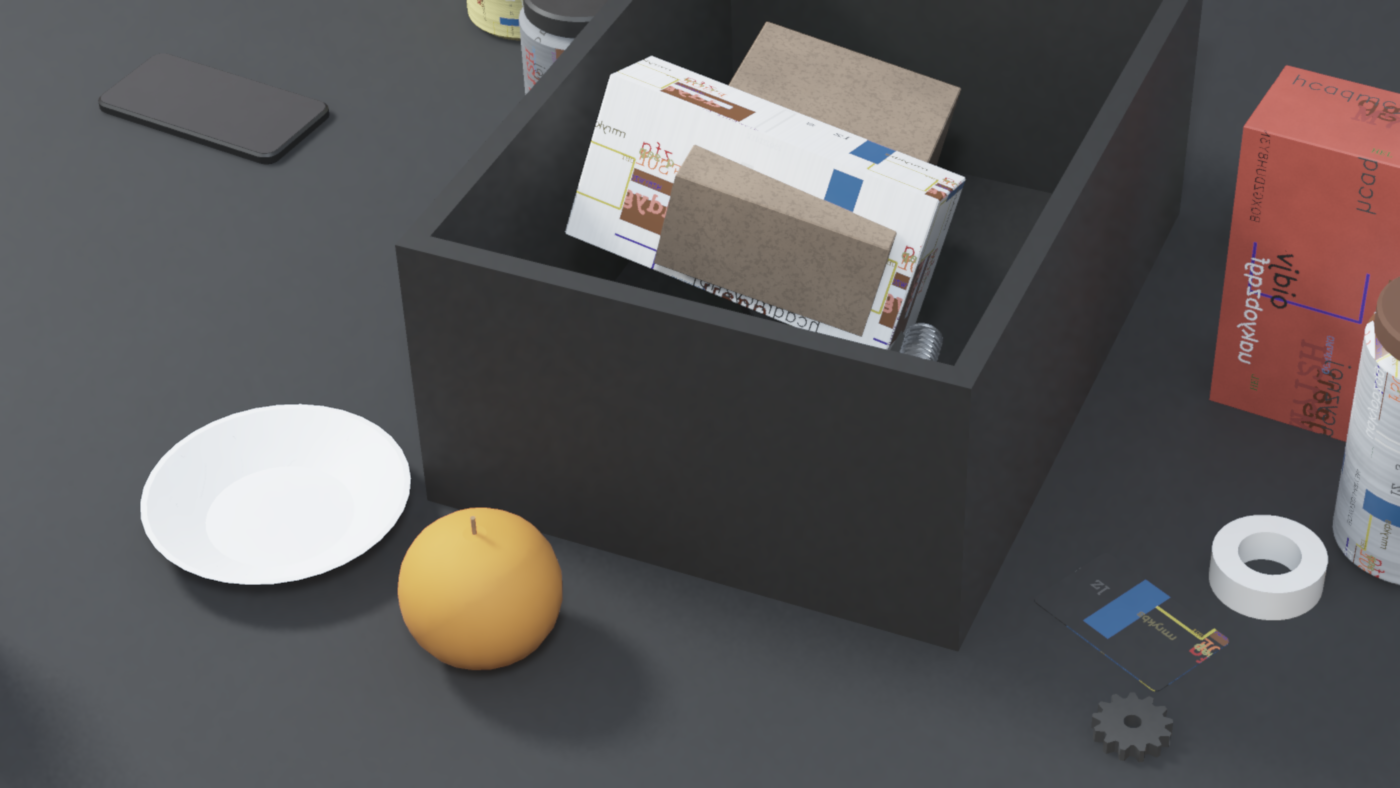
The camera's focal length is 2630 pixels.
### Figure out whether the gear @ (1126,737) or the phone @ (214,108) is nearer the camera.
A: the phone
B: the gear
B

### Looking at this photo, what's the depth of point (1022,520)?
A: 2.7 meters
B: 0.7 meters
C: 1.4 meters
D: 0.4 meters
C

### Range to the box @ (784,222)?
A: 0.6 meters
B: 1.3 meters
B

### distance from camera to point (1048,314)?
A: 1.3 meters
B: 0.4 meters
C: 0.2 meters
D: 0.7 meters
A

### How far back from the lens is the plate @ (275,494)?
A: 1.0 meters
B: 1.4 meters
B

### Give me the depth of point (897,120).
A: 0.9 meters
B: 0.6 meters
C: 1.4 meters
C

